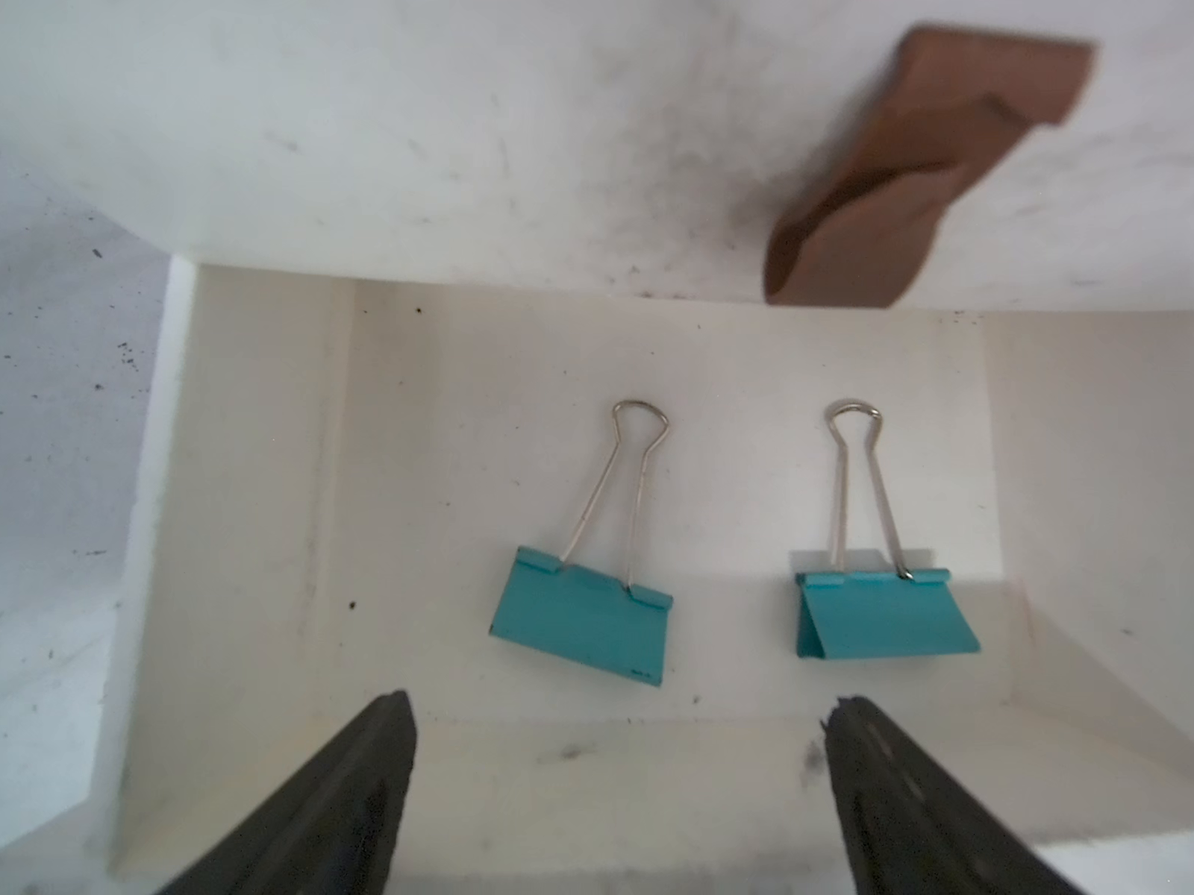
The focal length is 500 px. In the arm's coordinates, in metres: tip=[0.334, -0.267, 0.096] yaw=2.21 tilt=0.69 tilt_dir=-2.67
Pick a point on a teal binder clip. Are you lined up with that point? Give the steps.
Teal binder clip: pixel (588, 617)
Where the gripper would land if lowered straight down: (604, 660)
Offset right in the picture ≈ -0.005 m
Offset up in the picture ≈ 0.012 m
Picture right, in the arm's axes = (cos(yaw), sin(yaw)) = (cos(2.21), sin(2.21)) = (-0.597, 0.803)
Picture up, in the arm's axes = (-sin(yaw), cos(yaw)) = (-0.803, -0.597)
Move = offset right × picture right + offset up × picture up = -0.005 × (-0.597, 0.803) + 0.012 × (-0.803, -0.597) = (-0.007, -0.011) m
Goal = tip + move = (0.334, -0.267) + (-0.007, -0.011) = (0.327, -0.278) m
Distance to move = √((-0.007)² + (-0.011)²) = 0.013 m
Lined up (within 0.02 m)? 0.013 < 0.02, so yes
